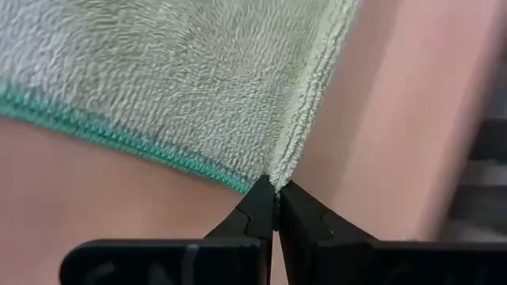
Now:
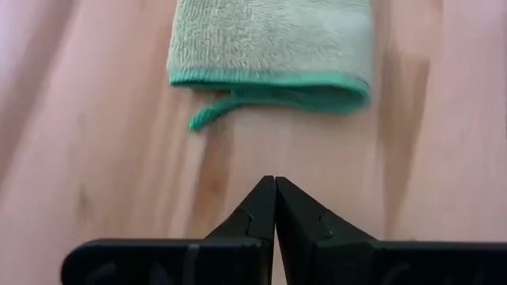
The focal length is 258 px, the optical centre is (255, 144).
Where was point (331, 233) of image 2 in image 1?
on the gripper
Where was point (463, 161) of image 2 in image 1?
out of view
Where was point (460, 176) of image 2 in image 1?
out of view
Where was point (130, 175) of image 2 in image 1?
out of view
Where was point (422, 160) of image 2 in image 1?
out of view
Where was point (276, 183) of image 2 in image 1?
on the gripper
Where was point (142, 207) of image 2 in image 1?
out of view
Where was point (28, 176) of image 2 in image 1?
out of view
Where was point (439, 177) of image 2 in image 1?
out of view
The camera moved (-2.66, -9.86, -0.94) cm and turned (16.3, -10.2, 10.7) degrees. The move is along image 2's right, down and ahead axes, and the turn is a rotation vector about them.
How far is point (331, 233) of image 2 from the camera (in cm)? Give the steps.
Match in image 1: it moves with the camera, so can't triangulate
Depth by eye ≈ 6.0 cm
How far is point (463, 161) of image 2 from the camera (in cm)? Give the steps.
Match in image 1: out of view, so can't triangulate
Depth by eye ≈ 15.0 cm
